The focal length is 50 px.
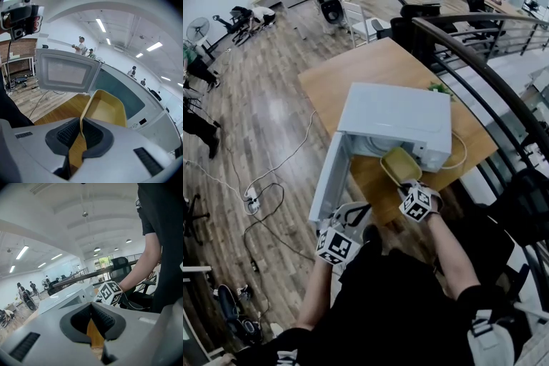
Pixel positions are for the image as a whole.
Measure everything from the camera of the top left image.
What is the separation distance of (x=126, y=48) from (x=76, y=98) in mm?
6331

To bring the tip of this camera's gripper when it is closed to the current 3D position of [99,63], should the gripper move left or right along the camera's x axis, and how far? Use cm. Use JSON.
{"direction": "right", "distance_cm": 7.1}

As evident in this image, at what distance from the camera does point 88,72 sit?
30.8cm

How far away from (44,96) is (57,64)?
1.260m

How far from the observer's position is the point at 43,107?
80.4cm

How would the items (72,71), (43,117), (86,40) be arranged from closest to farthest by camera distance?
1. (43,117)
2. (72,71)
3. (86,40)

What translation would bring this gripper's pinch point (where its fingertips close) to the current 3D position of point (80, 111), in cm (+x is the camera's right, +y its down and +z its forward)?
(-3.6, 6.1, 18.4)

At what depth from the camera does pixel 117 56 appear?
4.547m

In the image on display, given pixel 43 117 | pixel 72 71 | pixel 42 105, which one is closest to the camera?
pixel 43 117

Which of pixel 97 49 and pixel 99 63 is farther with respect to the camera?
pixel 97 49

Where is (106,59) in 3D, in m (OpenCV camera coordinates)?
(1.552, -3.060, 4.852)

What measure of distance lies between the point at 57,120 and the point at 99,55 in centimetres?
600.7

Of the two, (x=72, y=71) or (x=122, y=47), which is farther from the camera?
(x=122, y=47)

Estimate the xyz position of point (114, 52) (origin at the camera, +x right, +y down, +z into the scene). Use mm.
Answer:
(2357, -3738, 4423)

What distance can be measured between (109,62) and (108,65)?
562.4 centimetres

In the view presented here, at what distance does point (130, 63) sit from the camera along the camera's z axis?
4441 millimetres

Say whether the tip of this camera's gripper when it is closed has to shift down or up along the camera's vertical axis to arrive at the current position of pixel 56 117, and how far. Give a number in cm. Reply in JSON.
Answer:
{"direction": "down", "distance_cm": 7.0}

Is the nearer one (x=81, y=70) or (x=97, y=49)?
(x=81, y=70)

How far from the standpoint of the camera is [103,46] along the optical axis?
4429 mm

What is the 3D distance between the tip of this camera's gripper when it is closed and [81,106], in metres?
0.222

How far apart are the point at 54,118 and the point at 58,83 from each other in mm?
192

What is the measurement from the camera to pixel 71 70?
253 millimetres

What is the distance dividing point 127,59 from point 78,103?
6266mm

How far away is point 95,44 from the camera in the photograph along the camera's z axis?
4.212 meters

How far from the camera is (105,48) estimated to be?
14.643ft

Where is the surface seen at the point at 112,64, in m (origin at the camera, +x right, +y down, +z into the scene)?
(2.088, -2.628, 4.887)

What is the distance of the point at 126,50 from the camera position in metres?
4.077
